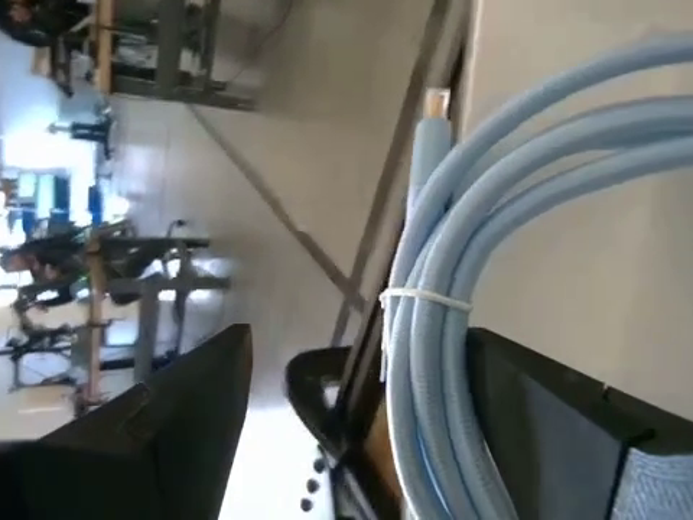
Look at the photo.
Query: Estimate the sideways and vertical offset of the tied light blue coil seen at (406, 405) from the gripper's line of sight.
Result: 9 mm to the right / 6 mm down
